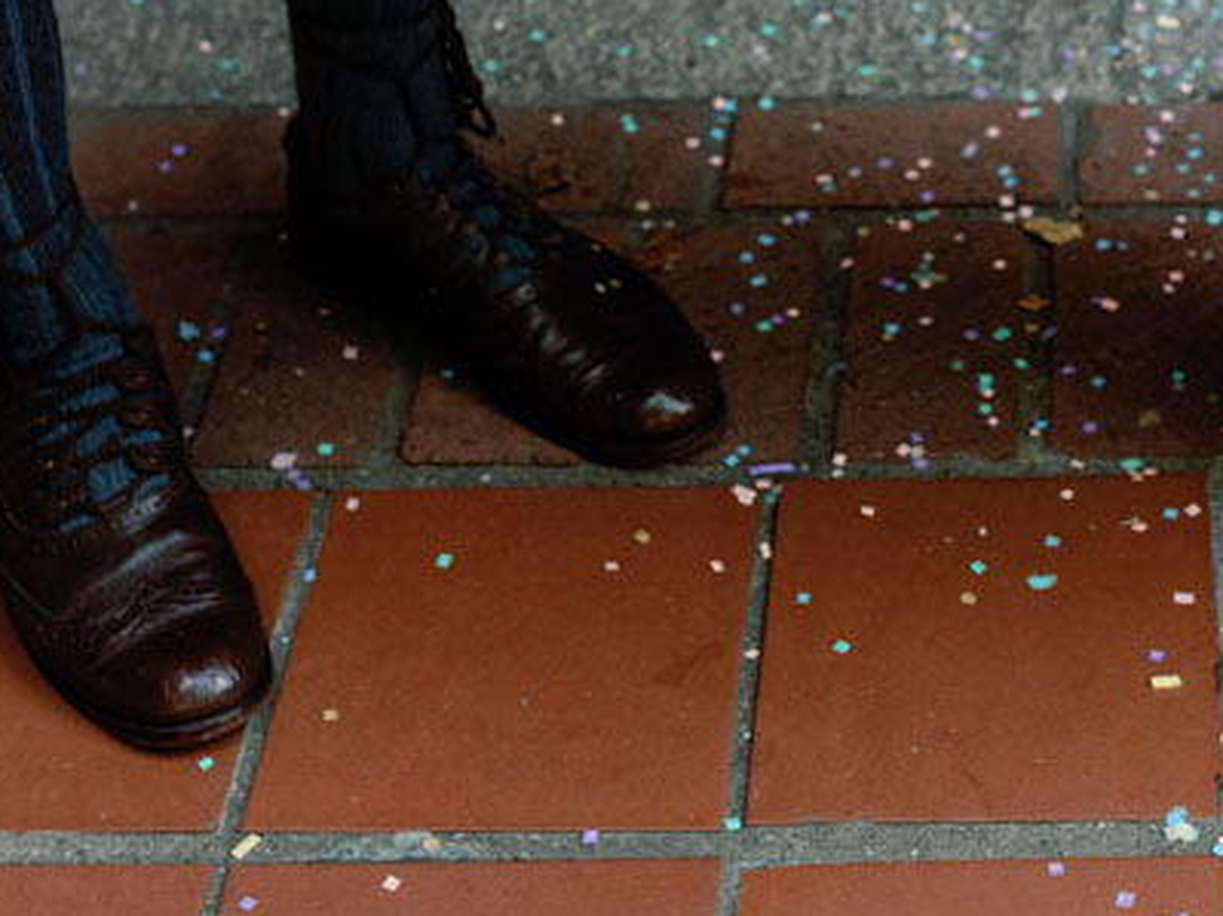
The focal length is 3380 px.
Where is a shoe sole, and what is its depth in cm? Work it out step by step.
Pixel: (418, 317)
Opposite edges: (289, 246), (678, 464)
Span in pixels = √((678 - 289)² + (464 - 246)²) = 446 px
Physical span ≈ 24.3 cm
Depth = focal length × physical span / span in pixels = 3380 × 24.3 / 446 = 184.2 cm
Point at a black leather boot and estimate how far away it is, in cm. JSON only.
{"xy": [102, 543], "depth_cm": 165.5}
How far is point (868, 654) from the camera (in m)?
1.650
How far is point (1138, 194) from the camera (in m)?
1.932
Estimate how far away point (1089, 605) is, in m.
1.671
